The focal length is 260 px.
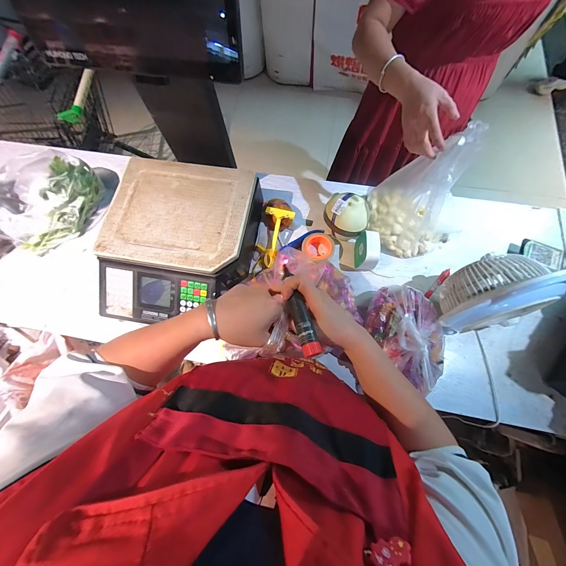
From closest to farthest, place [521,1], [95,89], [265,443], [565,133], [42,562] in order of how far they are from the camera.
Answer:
[42,562], [265,443], [521,1], [95,89], [565,133]

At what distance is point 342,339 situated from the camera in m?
0.354

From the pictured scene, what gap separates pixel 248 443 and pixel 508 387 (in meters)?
0.706

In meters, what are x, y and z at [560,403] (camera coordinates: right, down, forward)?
(0.650, 0.281, 0.597)

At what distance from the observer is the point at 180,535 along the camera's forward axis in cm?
16.6

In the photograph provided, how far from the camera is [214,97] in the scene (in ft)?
1.856

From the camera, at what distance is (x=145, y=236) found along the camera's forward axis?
61.8cm

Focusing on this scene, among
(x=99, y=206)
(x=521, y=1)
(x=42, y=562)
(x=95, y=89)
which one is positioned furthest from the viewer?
(x=95, y=89)

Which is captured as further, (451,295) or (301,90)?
(301,90)

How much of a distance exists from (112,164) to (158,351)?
0.881 m

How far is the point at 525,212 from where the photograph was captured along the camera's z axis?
779mm

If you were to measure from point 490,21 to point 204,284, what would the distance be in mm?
822

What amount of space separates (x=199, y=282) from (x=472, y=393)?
0.719 m

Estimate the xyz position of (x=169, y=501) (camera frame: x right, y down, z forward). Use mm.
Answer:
(-79, 152, 177)

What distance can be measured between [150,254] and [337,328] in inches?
18.70

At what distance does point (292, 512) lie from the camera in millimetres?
188

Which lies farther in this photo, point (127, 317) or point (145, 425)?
point (127, 317)

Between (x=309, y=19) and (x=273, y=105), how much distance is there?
53.8 cm

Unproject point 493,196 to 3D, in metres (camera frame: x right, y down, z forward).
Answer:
(1.695, -0.700, 2.056)

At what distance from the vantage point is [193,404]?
0.277m

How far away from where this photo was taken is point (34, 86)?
1.107 metres

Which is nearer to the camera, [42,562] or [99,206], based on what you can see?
[42,562]

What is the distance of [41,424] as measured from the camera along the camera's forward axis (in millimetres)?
241
